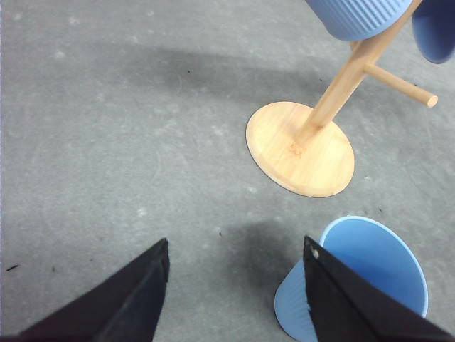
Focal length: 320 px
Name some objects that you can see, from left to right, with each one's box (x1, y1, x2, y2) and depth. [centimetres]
- wooden mug rack: [246, 0, 438, 197]; 41.9 cm
- blue cup: [274, 216, 428, 342]; 26.7 cm
- blue cup: [306, 0, 412, 41]; 25.9 cm

